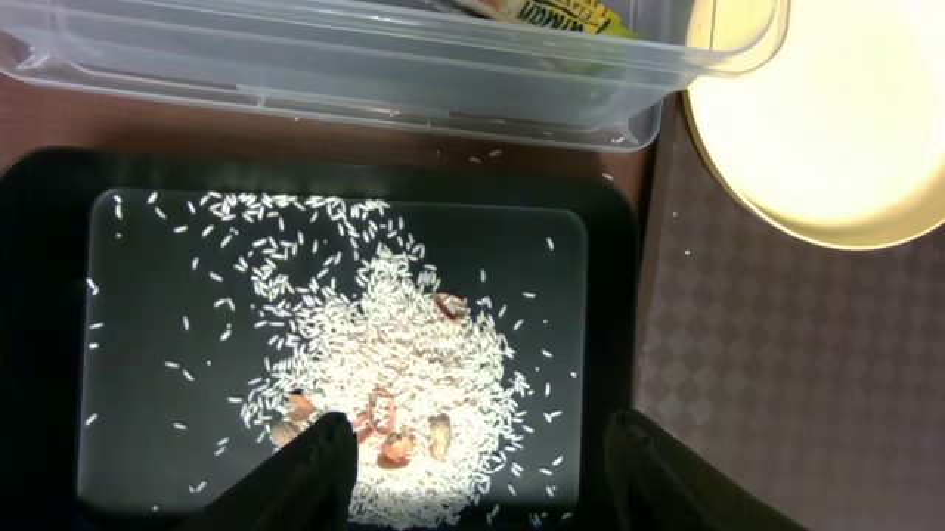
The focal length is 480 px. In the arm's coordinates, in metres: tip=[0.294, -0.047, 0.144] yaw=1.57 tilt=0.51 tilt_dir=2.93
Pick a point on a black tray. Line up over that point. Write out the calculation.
Black tray: at (53, 183)
Spot straight below the gripper: (439, 343)
Error right in the picture ~ -0.169 m
Error up in the picture ~ 0.072 m
Picture right, in the arm's axes = (cos(yaw), sin(yaw)) = (cos(1.57), sin(1.57)) = (0.001, 1.000)
Picture up, in the arm's axes = (-sin(yaw), cos(yaw)) = (-1.000, 0.001)
Move = error right * picture right + error up * picture up = -0.169 * (0.001, 1.000) + 0.072 * (-1.000, 0.001) = (-0.072, -0.169) m
New position = tip + move = (0.294, -0.047) + (-0.072, -0.169) = (0.222, -0.216) m
Length of the move = sqrt((-0.072)**2 + (-0.169)**2) = 0.184 m
Lined up already (within 0.02 m)? 0.184 >= 0.02, so no
